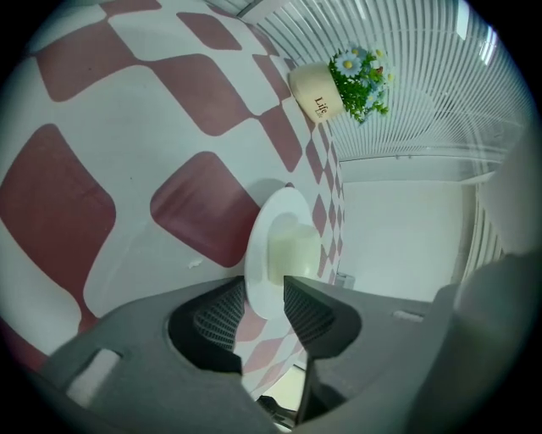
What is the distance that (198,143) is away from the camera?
8.1 centimetres

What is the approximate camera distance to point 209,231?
9.0cm

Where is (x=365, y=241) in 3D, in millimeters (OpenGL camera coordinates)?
(1538, -386, -1742)

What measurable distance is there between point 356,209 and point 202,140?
87.49 inches

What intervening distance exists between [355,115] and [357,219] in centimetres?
204.6

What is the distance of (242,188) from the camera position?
0.373ft

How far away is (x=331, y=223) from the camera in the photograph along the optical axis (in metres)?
0.34

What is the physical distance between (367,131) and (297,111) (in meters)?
0.58

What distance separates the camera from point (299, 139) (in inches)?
7.55

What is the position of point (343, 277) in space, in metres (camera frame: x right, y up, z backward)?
(1.326, -1.084, -1.970)

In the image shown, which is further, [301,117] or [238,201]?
[301,117]

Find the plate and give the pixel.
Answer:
(268, 222)

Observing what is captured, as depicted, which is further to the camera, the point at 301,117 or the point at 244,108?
the point at 301,117

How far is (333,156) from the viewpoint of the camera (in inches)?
14.39

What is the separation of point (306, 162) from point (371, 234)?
7.046ft

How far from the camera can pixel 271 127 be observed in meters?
0.14

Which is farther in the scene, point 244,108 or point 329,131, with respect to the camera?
point 329,131

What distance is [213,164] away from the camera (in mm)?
91
